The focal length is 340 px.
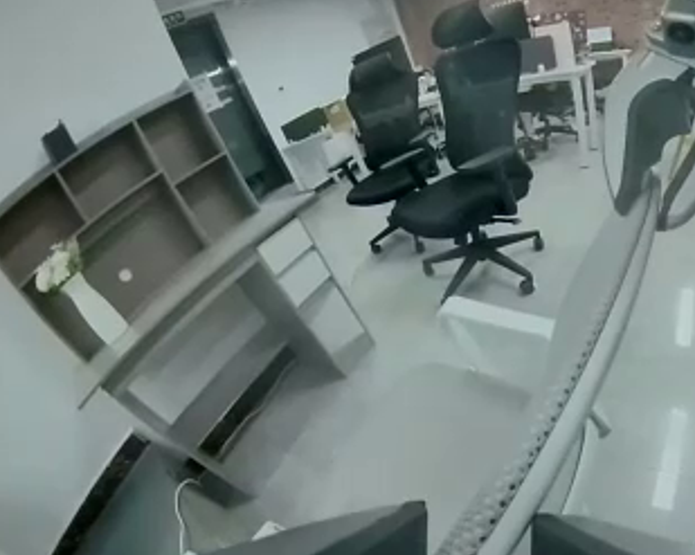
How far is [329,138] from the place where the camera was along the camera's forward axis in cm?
434.9

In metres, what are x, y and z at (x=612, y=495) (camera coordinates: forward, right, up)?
(0.565, 0.651, -0.560)

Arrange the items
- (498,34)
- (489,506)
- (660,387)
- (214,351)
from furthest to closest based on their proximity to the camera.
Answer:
(214,351) > (498,34) > (660,387) > (489,506)

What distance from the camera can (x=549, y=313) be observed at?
1.21 metres

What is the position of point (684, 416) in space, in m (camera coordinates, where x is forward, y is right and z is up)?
(0.588, 0.945, -0.376)

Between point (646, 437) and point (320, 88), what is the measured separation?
557.4cm

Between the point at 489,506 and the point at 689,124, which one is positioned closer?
the point at 489,506

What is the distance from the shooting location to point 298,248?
1361mm

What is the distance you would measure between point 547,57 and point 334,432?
9.003 feet

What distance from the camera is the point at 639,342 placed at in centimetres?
87.0

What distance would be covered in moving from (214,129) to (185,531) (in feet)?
4.70

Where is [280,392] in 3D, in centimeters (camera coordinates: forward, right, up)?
(167.9, -35.2, -54.9)

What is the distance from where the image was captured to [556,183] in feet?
7.20

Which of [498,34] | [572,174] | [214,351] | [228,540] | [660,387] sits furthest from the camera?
[572,174]

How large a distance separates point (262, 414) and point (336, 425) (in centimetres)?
48.3

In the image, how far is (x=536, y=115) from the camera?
9.716 feet

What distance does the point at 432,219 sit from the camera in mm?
1362

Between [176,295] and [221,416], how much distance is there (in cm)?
51.4

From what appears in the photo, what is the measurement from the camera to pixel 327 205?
4152 millimetres

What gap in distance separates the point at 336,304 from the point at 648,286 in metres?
1.35

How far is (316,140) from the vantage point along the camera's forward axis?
450.6cm

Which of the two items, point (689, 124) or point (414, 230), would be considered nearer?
point (689, 124)

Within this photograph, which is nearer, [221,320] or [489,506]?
[489,506]
